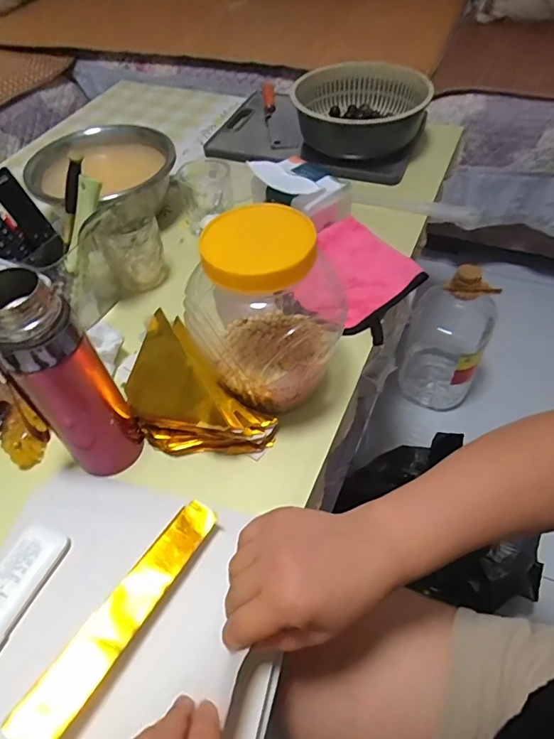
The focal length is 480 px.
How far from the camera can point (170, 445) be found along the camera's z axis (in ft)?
1.573

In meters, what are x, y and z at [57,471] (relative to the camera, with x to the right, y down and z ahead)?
(-0.218, 0.101, 0.477)

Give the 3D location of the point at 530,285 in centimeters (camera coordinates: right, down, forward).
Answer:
(67.5, -22.4, 127.9)

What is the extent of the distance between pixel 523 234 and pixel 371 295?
860 millimetres

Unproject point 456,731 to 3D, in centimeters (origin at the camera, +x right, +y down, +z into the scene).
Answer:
(14.5, 29.3, 38.9)

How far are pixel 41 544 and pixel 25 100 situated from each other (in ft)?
4.572

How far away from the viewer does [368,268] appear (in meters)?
0.618

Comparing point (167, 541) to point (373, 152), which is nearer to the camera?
point (167, 541)

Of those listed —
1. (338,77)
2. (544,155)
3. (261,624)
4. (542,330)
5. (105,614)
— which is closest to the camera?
(261,624)

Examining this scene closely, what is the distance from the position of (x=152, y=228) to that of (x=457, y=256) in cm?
105.7

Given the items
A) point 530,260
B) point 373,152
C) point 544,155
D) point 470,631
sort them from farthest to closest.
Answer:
point 530,260 > point 544,155 > point 373,152 > point 470,631

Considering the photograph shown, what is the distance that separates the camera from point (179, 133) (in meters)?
0.926

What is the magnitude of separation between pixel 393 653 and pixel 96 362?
0.361 meters

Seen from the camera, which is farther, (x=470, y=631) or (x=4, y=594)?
(x=470, y=631)

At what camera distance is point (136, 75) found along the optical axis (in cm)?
138.5

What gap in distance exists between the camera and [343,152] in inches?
30.08

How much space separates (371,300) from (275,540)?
0.344 metres

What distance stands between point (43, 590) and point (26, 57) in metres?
1.672

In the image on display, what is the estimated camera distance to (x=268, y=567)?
306 mm

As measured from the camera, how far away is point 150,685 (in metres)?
0.369

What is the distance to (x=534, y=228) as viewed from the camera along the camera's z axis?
1184 mm

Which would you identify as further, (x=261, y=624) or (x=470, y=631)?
(x=470, y=631)

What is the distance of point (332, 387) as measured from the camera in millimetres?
520
